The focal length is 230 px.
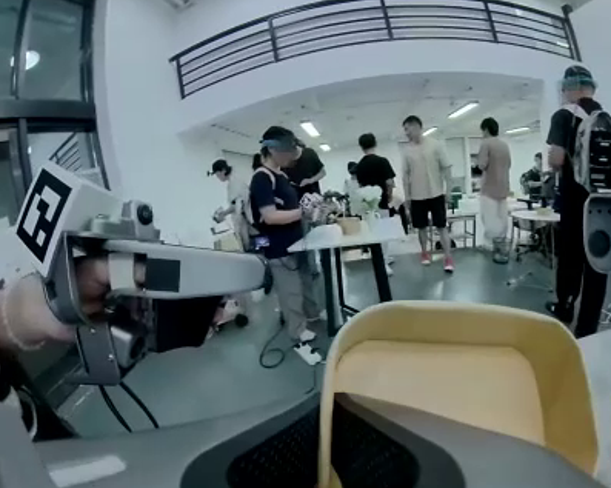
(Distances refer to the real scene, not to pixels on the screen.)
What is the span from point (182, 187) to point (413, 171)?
9.777 feet

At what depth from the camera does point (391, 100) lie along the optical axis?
3517 millimetres

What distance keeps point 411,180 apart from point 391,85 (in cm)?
155.6

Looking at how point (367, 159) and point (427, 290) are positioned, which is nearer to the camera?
point (427, 290)

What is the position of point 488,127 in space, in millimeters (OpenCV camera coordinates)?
(1997, -1408, 2092)

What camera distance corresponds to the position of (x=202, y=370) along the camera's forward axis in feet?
4.976

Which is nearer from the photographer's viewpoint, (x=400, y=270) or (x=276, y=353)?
(x=276, y=353)

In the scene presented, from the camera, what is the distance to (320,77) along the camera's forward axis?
8.670ft

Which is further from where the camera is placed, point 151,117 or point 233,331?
point 151,117

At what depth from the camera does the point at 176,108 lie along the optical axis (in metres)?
3.132

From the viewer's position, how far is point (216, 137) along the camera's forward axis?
4108 millimetres

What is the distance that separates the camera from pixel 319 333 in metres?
1.659

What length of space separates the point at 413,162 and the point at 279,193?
1578 mm

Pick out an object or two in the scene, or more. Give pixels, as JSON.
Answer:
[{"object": "yellow container", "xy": [453, 387]}]

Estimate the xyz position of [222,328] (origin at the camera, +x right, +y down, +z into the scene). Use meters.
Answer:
(-0.801, 0.779, 2.073)

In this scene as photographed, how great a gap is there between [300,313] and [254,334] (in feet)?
1.755

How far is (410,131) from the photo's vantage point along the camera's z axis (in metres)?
2.229

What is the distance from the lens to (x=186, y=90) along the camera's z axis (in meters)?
3.126
